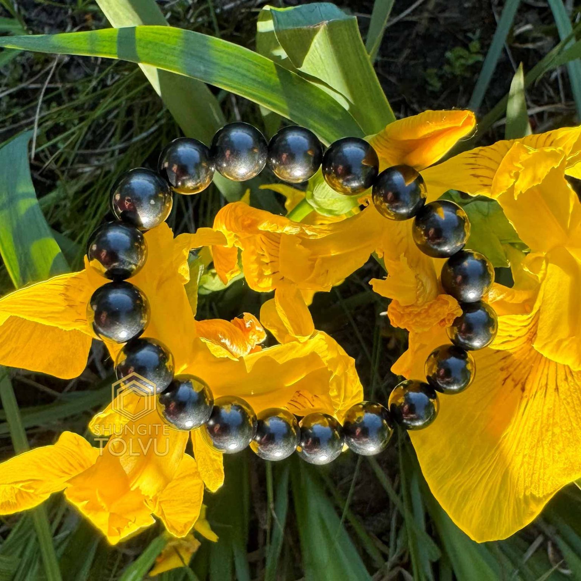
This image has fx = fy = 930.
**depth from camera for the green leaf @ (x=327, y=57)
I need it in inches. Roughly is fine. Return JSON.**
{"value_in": 7}

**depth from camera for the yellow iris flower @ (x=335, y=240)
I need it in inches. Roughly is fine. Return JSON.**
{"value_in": 7}

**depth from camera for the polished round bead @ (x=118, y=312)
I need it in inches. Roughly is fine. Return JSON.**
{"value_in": 6}

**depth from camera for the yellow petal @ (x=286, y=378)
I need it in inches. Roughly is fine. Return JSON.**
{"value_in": 7}

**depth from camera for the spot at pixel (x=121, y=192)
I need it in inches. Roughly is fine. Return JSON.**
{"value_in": 6}

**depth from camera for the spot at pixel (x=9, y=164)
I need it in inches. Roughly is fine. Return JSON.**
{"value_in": 8}

